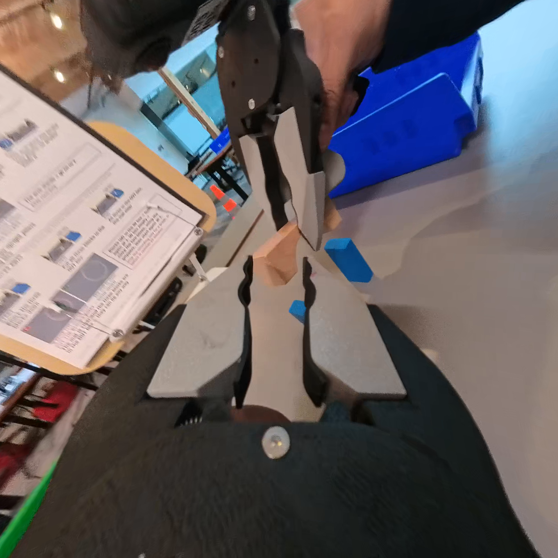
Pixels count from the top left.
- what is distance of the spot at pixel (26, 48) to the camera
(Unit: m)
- The camera is 3.596 m from the spot at pixel (26, 48).
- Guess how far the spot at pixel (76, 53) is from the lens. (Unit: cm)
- It's roughly 443.7 cm from the lens.
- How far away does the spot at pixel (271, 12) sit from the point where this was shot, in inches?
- About 5.0 in.
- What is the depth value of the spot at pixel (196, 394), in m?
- Depth: 0.063 m.
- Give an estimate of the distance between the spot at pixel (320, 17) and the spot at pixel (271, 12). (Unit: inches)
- Roughly 1.7 in.
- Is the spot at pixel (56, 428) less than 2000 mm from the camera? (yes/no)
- no
